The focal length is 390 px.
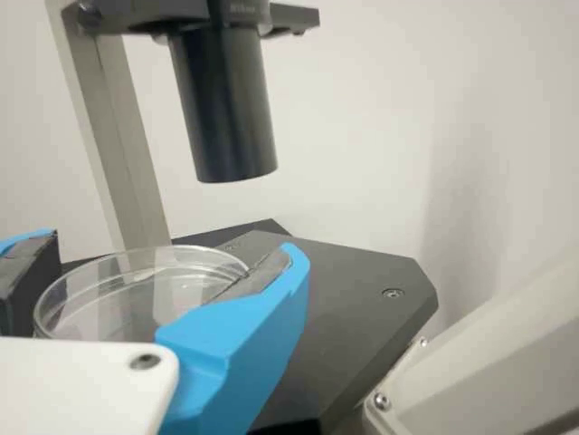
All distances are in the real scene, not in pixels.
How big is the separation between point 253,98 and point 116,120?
14.9 centimetres

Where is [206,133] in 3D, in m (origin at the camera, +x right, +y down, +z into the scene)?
(-0.042, -0.042, 0.198)

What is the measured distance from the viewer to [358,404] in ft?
0.57

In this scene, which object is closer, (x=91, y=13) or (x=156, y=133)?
(x=91, y=13)

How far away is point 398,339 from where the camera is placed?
0.638 feet

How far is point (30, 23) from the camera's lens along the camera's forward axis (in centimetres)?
78.2

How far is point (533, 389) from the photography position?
0.12 m

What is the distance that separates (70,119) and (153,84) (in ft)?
0.62

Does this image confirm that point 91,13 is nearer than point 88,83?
Yes

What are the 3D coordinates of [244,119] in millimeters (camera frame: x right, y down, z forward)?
(-23, -49, 197)

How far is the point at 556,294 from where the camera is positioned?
0.392ft

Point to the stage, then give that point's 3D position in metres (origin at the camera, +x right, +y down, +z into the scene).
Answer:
(362, 281), at (0.045, 0.040, 0.246)

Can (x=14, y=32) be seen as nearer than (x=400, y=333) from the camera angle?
No

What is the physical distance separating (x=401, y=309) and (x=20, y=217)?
3.083 ft

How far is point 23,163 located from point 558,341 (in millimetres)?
992

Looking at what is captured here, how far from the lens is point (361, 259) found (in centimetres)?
27.5

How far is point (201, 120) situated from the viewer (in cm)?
19.7

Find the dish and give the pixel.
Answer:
[137,286]

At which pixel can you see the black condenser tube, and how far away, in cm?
(225,101), 19.3 cm

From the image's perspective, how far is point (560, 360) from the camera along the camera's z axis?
0.12 meters
